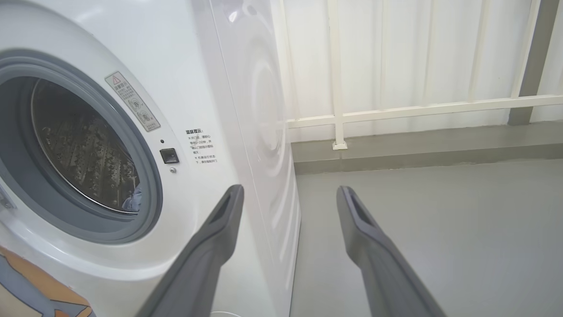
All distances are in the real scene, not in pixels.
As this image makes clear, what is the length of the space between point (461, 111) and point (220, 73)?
1086 mm

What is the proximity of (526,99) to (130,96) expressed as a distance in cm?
134.5

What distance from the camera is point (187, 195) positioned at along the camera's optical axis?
1.138 ft

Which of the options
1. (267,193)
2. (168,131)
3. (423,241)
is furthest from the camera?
(423,241)

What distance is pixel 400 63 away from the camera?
921mm

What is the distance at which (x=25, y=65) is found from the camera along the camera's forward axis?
0.288m

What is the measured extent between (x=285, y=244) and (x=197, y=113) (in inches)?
15.54

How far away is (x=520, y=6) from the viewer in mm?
763

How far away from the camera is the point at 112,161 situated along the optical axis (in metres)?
0.626

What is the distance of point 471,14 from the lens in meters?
0.802

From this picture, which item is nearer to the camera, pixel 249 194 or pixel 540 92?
pixel 249 194

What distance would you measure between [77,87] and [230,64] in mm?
200

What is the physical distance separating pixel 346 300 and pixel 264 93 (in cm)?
50.9

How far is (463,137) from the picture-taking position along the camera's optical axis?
100.7 centimetres

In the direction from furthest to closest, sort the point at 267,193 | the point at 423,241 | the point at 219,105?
the point at 423,241, the point at 267,193, the point at 219,105

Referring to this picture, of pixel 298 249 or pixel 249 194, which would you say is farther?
pixel 298 249

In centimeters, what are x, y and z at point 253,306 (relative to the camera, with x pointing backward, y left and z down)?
(-42.0, 4.9, 26.4)

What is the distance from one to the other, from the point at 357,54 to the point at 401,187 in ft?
1.813

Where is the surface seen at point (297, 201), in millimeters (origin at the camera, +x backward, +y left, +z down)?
(-758, -52, 136)

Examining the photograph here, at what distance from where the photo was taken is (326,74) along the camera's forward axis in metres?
0.969

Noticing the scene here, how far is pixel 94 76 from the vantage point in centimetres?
28.5

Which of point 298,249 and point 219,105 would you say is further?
point 298,249

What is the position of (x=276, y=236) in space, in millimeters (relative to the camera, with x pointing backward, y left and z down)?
(-473, 9, 156)
